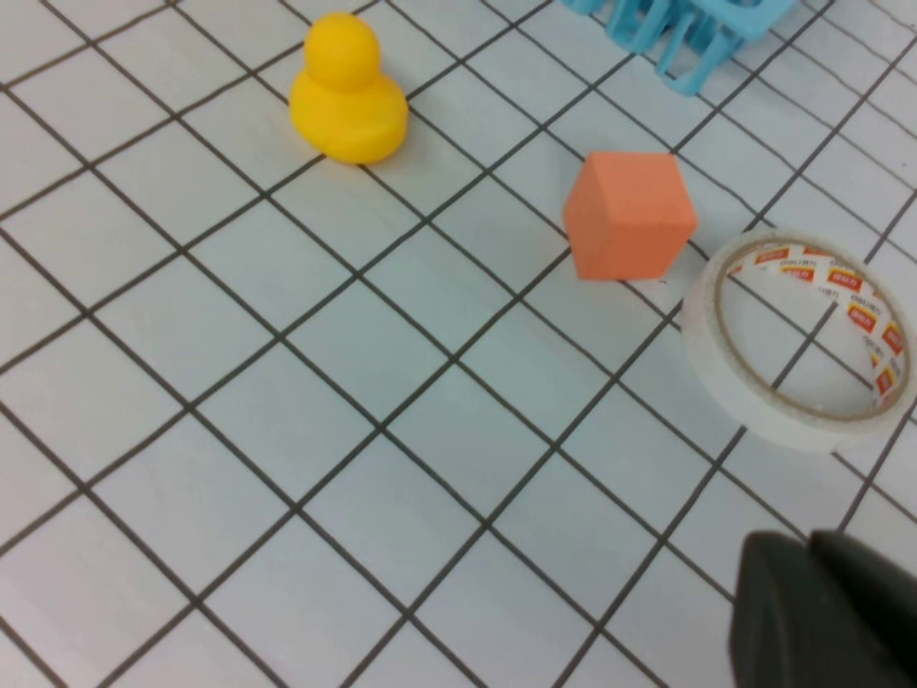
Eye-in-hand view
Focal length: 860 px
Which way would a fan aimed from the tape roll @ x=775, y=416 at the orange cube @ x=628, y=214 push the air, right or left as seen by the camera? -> left
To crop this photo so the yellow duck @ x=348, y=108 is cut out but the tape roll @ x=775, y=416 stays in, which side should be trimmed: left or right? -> left
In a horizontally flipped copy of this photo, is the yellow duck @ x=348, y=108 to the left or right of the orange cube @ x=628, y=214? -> right
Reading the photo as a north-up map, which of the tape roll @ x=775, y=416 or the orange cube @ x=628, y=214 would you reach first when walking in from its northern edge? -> the orange cube
